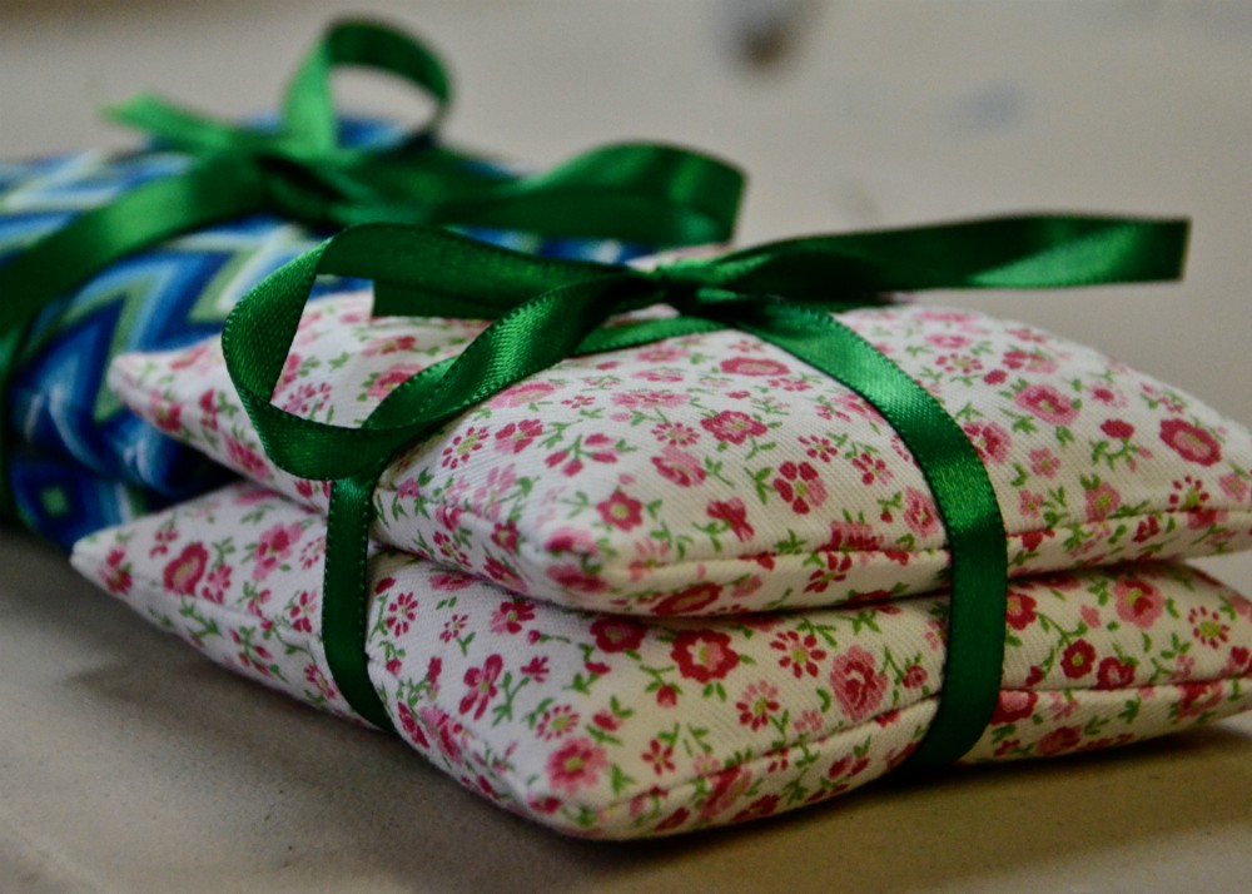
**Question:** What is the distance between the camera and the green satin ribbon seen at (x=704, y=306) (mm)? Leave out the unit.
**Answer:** 398

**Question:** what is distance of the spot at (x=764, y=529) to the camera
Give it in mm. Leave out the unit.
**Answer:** 329

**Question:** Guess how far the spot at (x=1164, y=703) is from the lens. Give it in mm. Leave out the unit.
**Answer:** 365

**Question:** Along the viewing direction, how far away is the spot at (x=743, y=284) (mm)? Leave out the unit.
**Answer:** 404

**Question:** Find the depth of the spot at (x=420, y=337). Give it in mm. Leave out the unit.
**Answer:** 379

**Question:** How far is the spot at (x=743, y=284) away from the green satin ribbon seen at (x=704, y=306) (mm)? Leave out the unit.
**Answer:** 10

